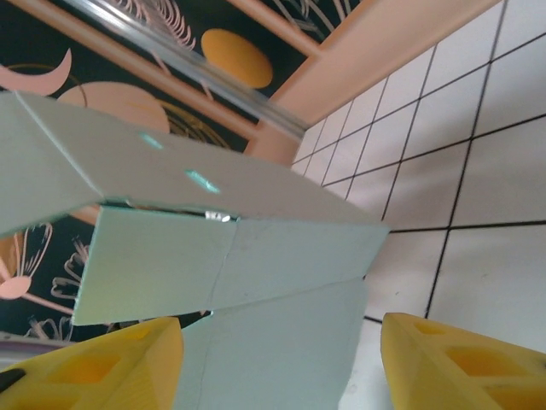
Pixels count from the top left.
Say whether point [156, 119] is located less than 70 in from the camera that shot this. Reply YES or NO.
YES
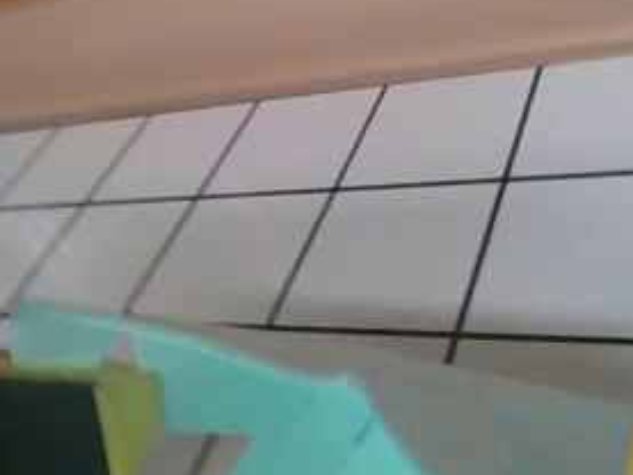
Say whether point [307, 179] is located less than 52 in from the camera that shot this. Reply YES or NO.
YES
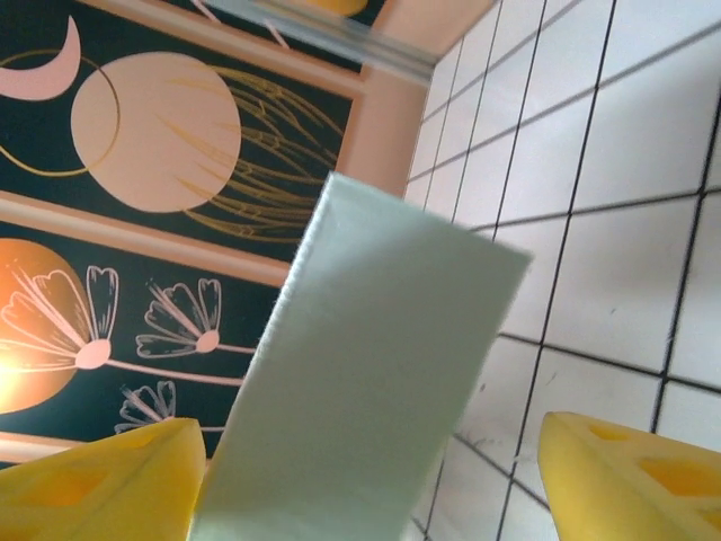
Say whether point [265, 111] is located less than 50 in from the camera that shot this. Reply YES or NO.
YES
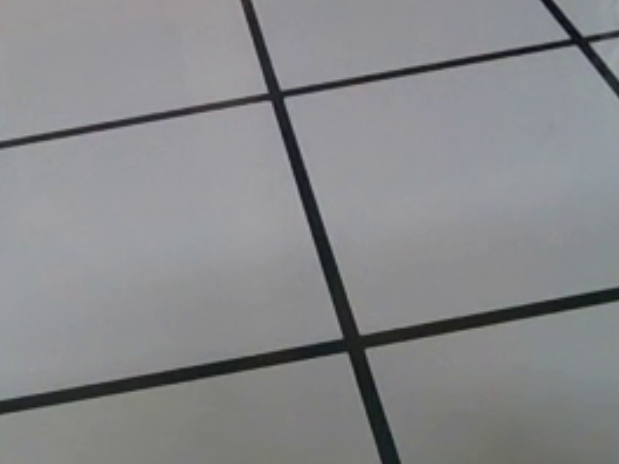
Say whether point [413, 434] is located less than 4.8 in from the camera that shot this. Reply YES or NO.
NO
